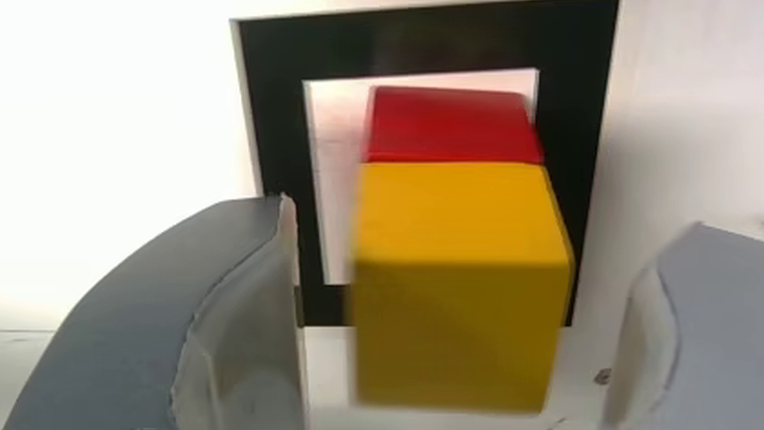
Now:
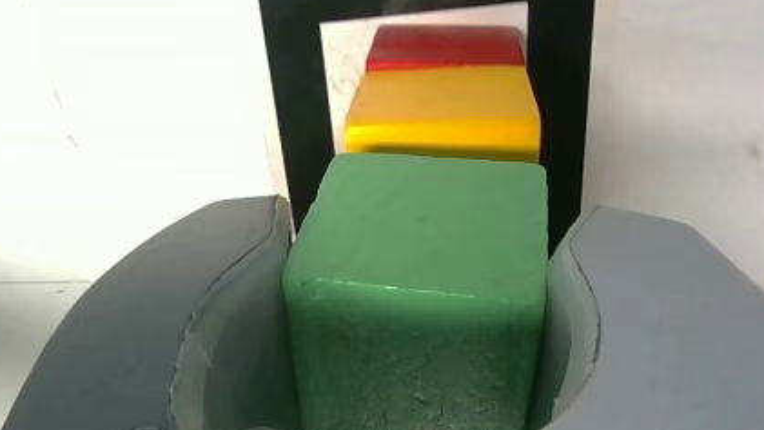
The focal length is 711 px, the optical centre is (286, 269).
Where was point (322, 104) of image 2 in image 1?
[306, 165]
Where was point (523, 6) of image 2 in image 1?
[532, 72]
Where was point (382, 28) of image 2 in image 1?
[375, 89]
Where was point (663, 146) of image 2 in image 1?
[670, 218]
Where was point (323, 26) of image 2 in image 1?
[309, 84]
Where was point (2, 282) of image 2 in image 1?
out of view
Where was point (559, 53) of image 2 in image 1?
[568, 122]
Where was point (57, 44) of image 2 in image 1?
[7, 91]
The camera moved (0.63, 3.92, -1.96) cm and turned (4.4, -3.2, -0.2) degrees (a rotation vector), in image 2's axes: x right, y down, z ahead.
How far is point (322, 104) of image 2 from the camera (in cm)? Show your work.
Match in image 1: (306, 165)
Lens distortion: small
With the camera's turn undone = (306, 165) rotated by (-4.4, 3.2, 0.2) degrees = (346, 220)
Shift in y = 220 - 104 = 116 px
Pixels from centre = 220 - 269 = -49 px
Depth = (focal length × move down - pixels from centre × move ahead) / shift = (711 × 3.92 - (-49) × (-1.96)) / 116 = (2787.12 - 96.04) / 116 = 2691.08 / 116 = 23.2 cm
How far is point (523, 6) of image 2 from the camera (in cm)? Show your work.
Match in image 1: (532, 72)
Lens distortion: small
With the camera's turn undone = (532, 72) rotated by (-4.4, 3.2, 0.2) degrees = (573, 127)
Shift in y = 127 - 6 = 121 px
Pixels from centre = 127 - 269 = -142 px
Depth = (focal length × move down - pixels from centre × move ahead) / shift = (711 × 3.92 - (-142) × (-1.96)) / 121 = (2787.12 - 278.32) / 121 = 2508.8 / 121 = 20.7 cm
